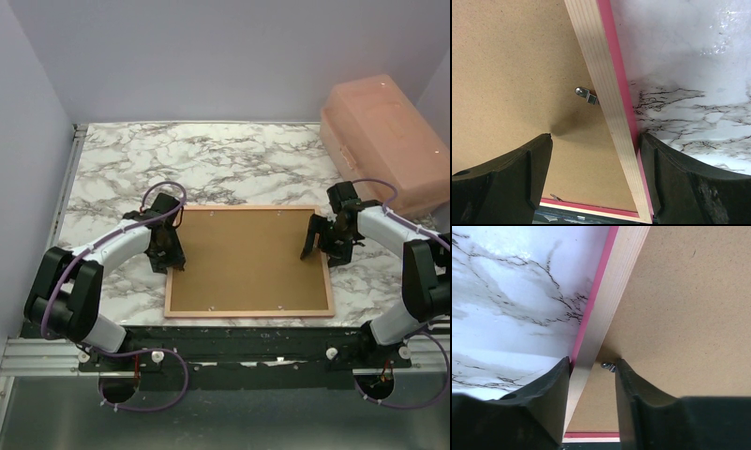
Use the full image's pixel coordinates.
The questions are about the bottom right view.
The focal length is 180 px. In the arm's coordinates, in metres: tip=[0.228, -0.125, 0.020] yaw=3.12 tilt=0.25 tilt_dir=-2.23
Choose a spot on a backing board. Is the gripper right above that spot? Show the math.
Backing board: at (685, 296)
Going straight down, the gripper lands at: (594, 363)
Offset right in the image ≈ 0.062 m
Offset up in the image ≈ 0.054 m
Image right, in the arm's axes = (cos(yaw), sin(yaw)) = (cos(3.12), sin(3.12)) = (-1.000, 0.022)
Image up, in the arm's axes = (-sin(yaw), cos(yaw)) = (-0.022, -1.000)
Move = offset right * image right + offset up * image up = 0.062 * (-1.000, 0.022) + 0.054 * (-0.022, -1.000) = (-0.063, -0.053) m
New position = tip + move = (0.228, -0.125) + (-0.063, -0.053) = (0.165, -0.178) m
Distance to move = sqrt((-0.063)^2 + (-0.053)^2) = 0.082 m
Lined up (within 0.02 m)? 0.082 >= 0.02, so no
